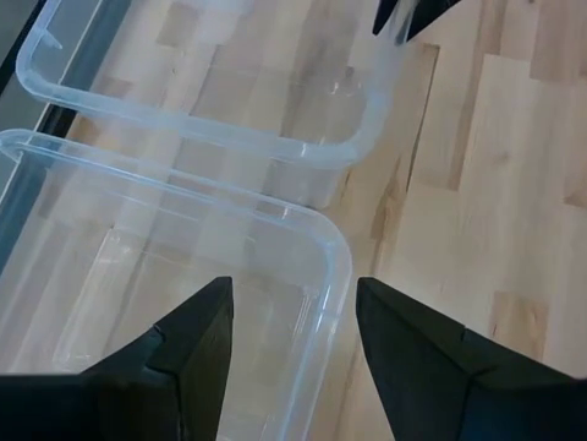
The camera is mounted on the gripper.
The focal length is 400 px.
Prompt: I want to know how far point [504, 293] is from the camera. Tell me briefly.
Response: Approximately 34.8 cm.

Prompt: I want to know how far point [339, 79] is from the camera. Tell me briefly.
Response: Approximately 41.7 cm.

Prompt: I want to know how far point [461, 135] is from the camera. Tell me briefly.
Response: Approximately 39.2 cm.

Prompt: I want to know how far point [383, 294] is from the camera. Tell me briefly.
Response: Approximately 9.4 cm.

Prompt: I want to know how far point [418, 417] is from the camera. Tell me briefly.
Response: Approximately 7.5 cm.

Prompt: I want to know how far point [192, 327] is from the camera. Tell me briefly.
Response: Approximately 7.3 cm.

